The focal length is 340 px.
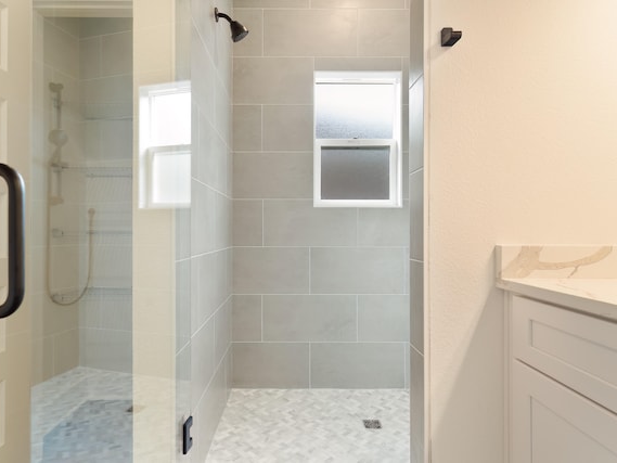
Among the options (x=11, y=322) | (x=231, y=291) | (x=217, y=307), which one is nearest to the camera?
(x=11, y=322)

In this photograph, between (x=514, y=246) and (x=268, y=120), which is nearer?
(x=514, y=246)

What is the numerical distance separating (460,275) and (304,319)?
1.56 metres

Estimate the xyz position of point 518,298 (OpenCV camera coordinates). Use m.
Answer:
(0.61, 0.20, 0.99)

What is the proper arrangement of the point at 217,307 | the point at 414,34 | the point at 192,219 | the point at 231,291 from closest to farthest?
1. the point at 414,34
2. the point at 192,219
3. the point at 217,307
4. the point at 231,291

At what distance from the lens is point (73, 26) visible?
0.77 m

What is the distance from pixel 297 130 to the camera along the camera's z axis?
2.46 meters

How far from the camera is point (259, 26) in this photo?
2.42m

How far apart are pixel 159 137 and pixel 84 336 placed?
0.64 metres

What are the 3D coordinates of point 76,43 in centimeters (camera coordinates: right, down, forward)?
(-52, -42, 78)

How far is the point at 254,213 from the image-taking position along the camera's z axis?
8.07 ft

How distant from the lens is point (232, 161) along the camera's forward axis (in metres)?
2.45

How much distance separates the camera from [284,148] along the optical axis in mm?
2464

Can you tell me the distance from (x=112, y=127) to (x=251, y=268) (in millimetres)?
1640

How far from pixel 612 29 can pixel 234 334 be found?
2437 mm

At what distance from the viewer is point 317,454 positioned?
66.8 inches

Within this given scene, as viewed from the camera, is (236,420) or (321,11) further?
(321,11)

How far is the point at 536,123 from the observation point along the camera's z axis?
1070 millimetres

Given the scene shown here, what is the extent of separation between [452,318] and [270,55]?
2.16 metres

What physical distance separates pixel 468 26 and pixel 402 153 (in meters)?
1.45

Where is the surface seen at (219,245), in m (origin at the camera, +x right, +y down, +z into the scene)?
(-0.52, 0.08, 2.04)

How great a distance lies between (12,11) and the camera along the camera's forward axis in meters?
0.66
